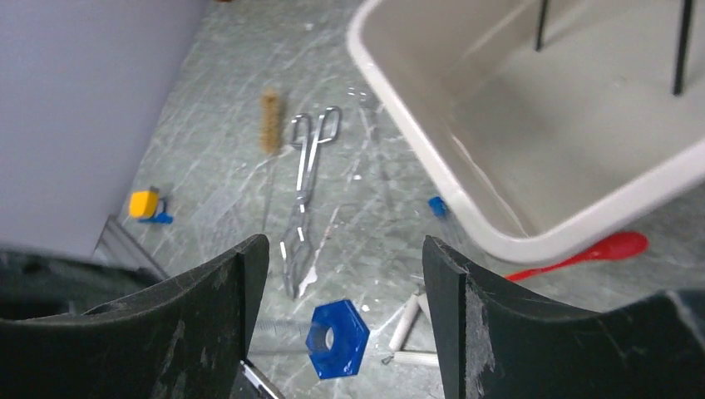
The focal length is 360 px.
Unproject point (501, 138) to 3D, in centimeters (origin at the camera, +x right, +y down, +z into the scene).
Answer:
(13.0, -5.4, 32.8)

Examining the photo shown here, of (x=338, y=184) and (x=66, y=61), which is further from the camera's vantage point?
(x=66, y=61)

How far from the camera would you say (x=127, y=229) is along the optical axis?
0.682 metres

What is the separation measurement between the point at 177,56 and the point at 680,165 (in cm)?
80.3

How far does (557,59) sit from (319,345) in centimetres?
31.1

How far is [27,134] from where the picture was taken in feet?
1.919

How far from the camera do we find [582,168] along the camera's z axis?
28.7 cm

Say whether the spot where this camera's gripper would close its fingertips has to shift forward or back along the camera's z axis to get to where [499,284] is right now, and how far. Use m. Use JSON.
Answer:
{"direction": "back", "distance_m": 0.060}

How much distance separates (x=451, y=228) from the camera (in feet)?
1.105

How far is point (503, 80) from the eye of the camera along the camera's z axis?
338 mm

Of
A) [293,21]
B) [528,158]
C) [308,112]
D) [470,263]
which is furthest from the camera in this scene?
[293,21]

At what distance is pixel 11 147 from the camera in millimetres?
575

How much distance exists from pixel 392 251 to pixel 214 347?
278mm

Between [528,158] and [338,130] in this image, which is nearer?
[528,158]

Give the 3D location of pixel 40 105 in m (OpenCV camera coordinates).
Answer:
(-0.522, -0.151, 0.585)

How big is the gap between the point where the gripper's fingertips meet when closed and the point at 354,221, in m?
0.250

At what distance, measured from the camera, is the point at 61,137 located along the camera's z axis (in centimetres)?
61.8

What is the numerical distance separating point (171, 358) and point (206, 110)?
0.619 meters

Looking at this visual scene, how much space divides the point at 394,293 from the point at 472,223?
7.57 inches

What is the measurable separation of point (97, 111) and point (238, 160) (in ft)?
1.067

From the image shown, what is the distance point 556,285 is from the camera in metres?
0.281

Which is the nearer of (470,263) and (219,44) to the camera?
(470,263)

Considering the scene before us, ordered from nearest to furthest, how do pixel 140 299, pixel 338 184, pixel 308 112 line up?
pixel 140 299 < pixel 338 184 < pixel 308 112

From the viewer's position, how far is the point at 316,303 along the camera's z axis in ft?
1.320

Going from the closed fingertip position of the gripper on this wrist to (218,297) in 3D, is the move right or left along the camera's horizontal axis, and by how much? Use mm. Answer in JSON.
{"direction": "left", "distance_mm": 33}

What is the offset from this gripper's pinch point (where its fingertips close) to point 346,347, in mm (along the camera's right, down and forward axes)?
(-3, 82, 93)

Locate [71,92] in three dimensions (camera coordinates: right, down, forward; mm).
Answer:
(-491, -179, 608)
